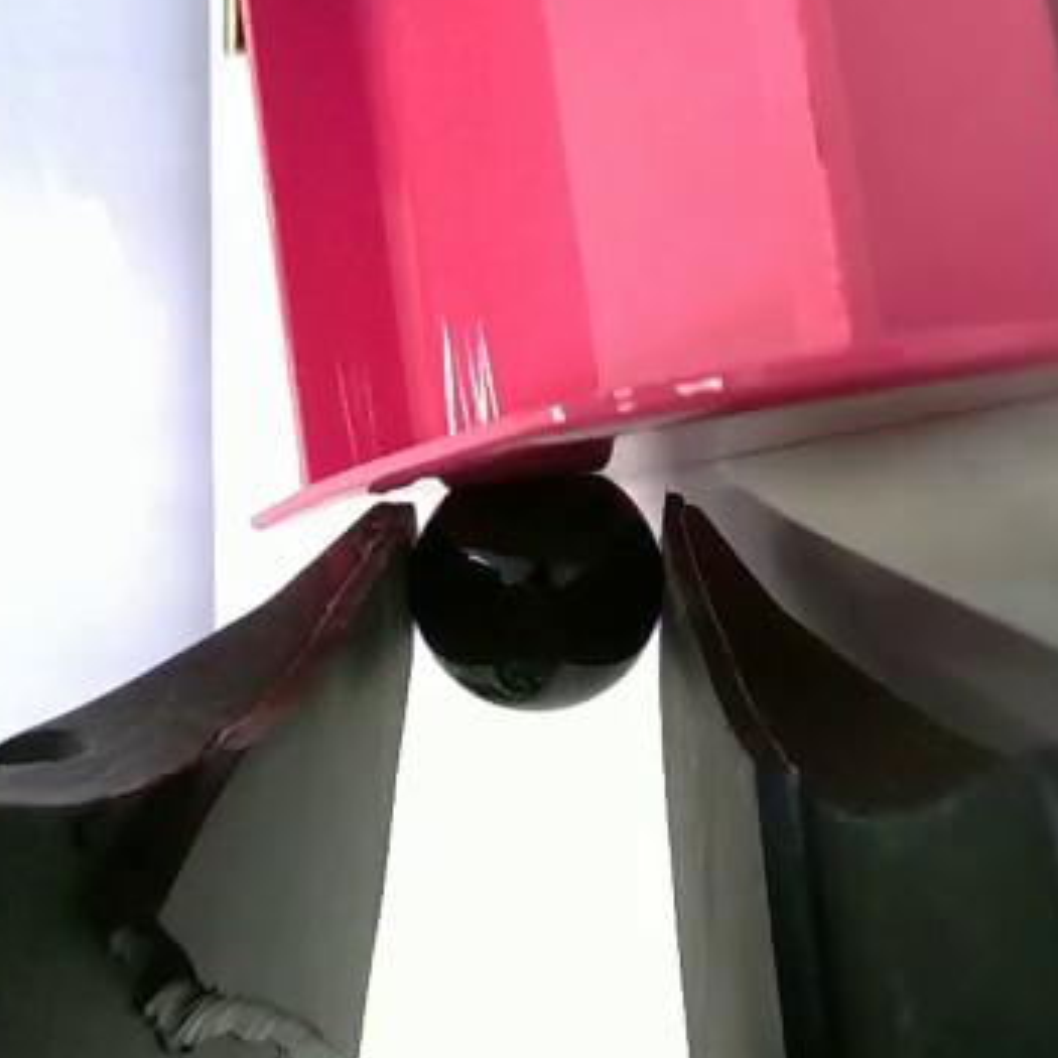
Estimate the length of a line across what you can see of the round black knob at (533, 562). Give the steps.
Physical span: about 2.5 cm
Edge pixels: (524, 482), (550, 705)
Span in pixels = sqrt((550 - 524)^2 + (705 - 482)^2) = 225 px
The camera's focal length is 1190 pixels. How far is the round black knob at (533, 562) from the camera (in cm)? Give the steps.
Depth = focal length * physical span / span in pixels = 1190 * 2.5 / 225 = 13.2 cm
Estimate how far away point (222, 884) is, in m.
0.070
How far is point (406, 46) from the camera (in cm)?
21.7
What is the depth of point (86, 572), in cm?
70.8
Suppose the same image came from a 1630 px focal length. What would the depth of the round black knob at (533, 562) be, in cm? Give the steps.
Depth = focal length * physical span / span in pixels = 1630 * 2.5 / 225 = 18.1 cm
